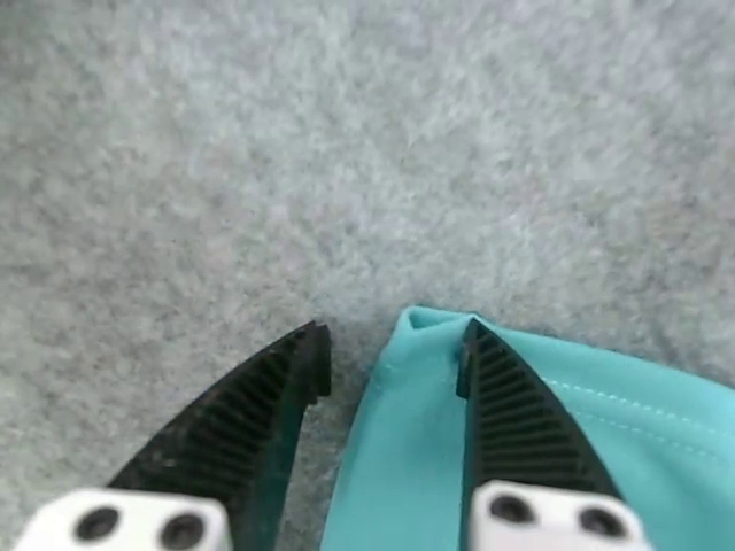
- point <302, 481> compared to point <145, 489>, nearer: point <145, 489>
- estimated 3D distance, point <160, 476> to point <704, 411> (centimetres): 11
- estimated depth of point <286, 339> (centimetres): 12
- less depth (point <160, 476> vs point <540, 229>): point <160, 476>
